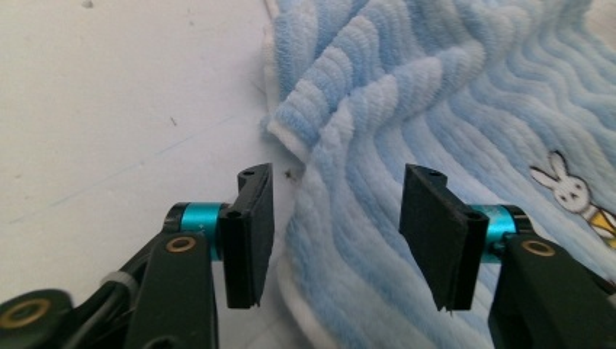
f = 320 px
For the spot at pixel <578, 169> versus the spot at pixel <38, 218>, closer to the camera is the spot at pixel <38, 218>.
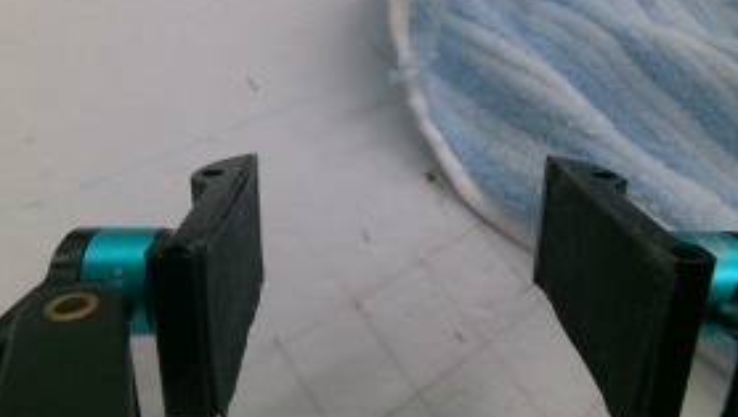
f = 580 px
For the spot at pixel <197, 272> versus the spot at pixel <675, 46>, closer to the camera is the spot at pixel <197, 272>.
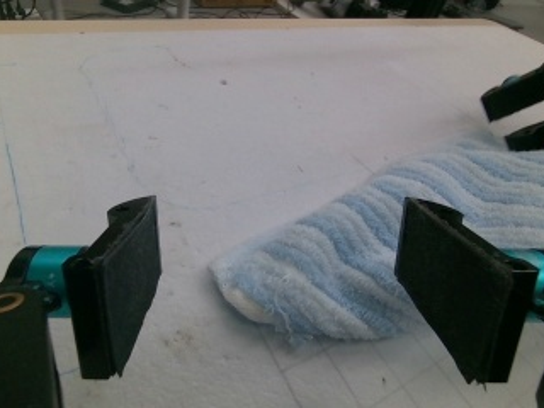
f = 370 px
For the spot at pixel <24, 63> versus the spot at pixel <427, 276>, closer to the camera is the spot at pixel <427, 276>.
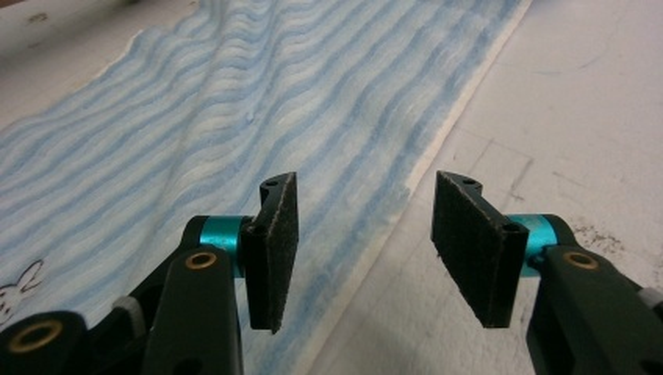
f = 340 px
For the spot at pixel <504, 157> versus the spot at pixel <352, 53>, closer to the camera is the spot at pixel <504, 157>.
